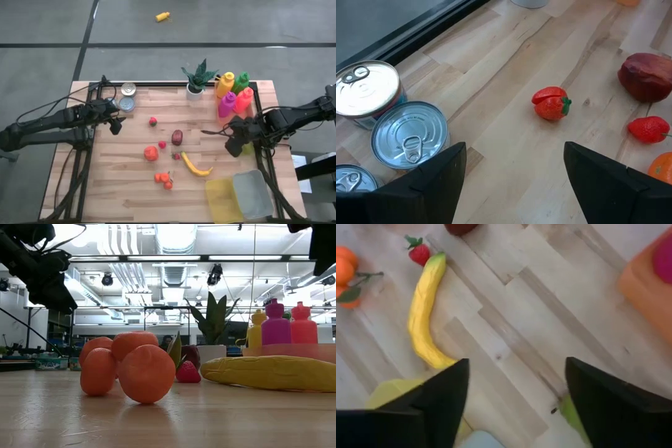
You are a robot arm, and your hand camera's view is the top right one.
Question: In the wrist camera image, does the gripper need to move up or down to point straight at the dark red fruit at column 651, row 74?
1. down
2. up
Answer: 2.

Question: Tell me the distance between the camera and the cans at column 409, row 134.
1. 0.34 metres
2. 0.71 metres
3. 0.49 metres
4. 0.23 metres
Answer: 4.

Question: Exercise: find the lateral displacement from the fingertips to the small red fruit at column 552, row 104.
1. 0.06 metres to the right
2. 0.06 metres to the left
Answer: 1.

